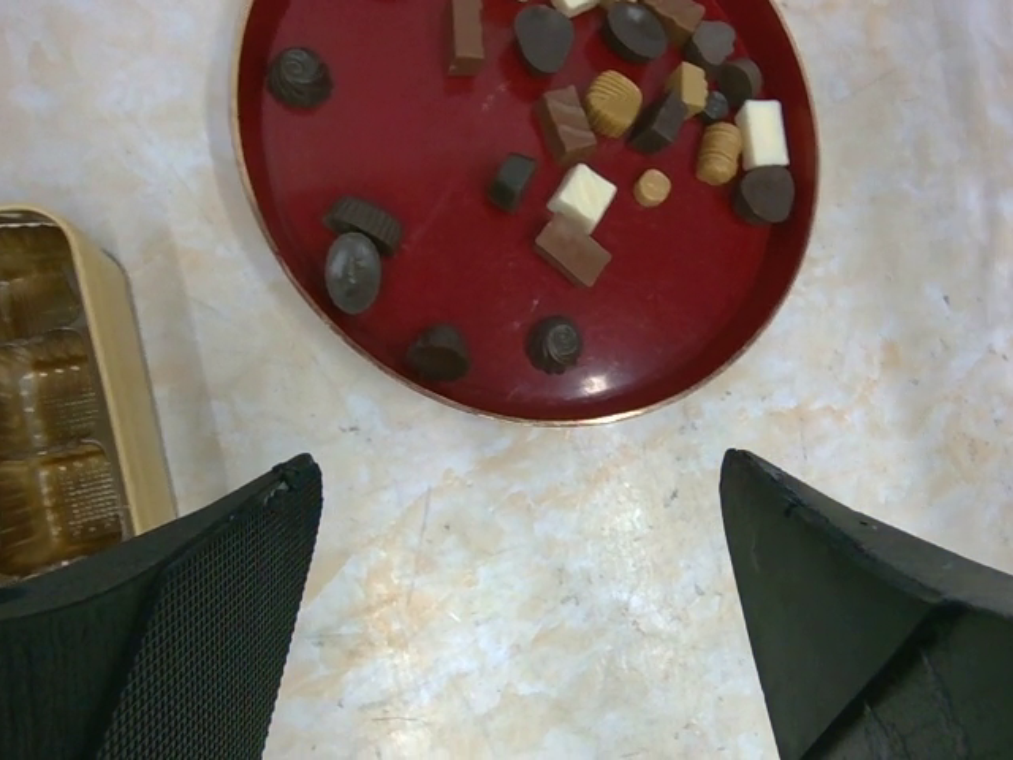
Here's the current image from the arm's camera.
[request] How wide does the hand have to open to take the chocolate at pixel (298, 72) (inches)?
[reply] I'd estimate 1.1 inches.
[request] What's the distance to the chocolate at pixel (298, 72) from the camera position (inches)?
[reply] It's 12.4 inches away.
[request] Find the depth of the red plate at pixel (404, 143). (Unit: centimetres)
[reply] The red plate at pixel (404, 143) sits about 34.2 centimetres away.
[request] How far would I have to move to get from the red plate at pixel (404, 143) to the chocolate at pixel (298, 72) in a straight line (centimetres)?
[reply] About 5.8 centimetres, straight-line.
